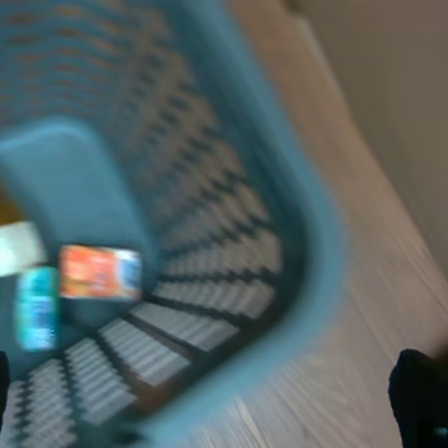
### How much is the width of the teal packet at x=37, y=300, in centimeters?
Around 3.6 centimeters, I'd say.

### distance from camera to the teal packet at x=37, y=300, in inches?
Somewhere near 14.3 inches.

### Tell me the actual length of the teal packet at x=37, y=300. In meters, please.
0.073 meters, roughly.

